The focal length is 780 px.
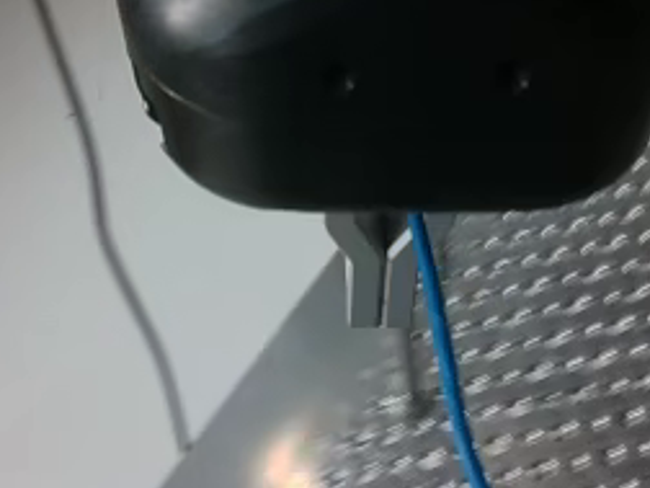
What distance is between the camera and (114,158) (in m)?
0.458

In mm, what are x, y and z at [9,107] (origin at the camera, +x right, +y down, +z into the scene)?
(-196, -85, 490)

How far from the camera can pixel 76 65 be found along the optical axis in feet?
1.666

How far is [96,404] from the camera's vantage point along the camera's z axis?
0.367 m

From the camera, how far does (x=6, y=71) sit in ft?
1.673

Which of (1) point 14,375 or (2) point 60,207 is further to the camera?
(2) point 60,207

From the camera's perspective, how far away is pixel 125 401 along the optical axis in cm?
36.6

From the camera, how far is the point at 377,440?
33.6 centimetres

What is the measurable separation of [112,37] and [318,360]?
0.926ft

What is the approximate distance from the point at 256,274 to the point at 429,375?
105 millimetres

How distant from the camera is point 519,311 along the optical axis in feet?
1.187

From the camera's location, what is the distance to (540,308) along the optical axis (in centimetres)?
36.1

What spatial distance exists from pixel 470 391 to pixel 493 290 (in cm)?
5.3

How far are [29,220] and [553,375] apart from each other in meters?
0.289

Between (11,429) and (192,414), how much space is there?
0.086 meters

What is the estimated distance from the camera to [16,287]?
1.347 ft

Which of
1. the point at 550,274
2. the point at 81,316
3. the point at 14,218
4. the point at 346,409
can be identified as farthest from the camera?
the point at 14,218

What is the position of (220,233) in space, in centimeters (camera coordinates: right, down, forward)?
(-5.6, -0.5, 41.7)

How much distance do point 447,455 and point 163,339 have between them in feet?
0.483

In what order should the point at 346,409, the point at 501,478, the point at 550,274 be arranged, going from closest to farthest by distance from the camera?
1. the point at 501,478
2. the point at 346,409
3. the point at 550,274

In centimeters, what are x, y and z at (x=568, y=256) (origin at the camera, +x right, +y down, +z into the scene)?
(11.6, 0.6, 37.5)

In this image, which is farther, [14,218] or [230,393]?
[14,218]

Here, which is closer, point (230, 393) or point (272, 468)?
point (272, 468)
